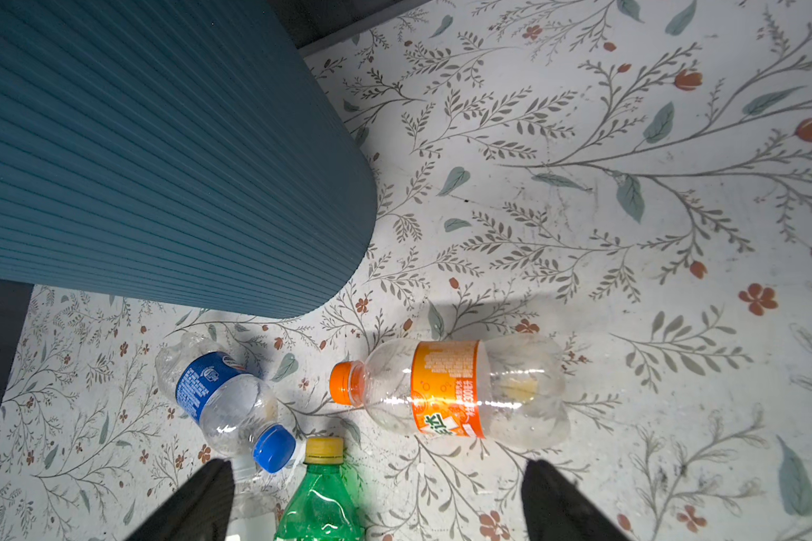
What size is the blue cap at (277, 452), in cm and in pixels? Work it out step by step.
Actual size ≈ 3.0 cm
Opposite edges: (260, 435), (287, 462)
Apparent size = √((287 - 260)² + (462 - 435)²) = 38 px
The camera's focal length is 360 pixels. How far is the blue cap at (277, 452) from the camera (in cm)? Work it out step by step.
Distance from the camera = focal length × actual size / apparent size = 360 × 3.0 / 38 = 28.4 cm
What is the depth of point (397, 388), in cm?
22.8
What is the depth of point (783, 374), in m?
0.196
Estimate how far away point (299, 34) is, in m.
0.470
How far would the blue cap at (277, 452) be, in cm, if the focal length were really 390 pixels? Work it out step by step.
Distance from the camera = focal length × actual size / apparent size = 390 × 3.0 / 38 = 30.8 cm
